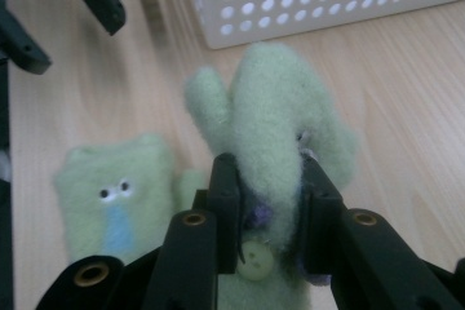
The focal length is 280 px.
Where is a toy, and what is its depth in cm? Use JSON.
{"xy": [115, 186], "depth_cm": 15.5}
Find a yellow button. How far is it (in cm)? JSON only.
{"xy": [253, 270], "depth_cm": 8.2}
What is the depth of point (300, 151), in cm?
9.6
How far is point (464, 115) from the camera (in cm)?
21.9
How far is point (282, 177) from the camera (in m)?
0.081
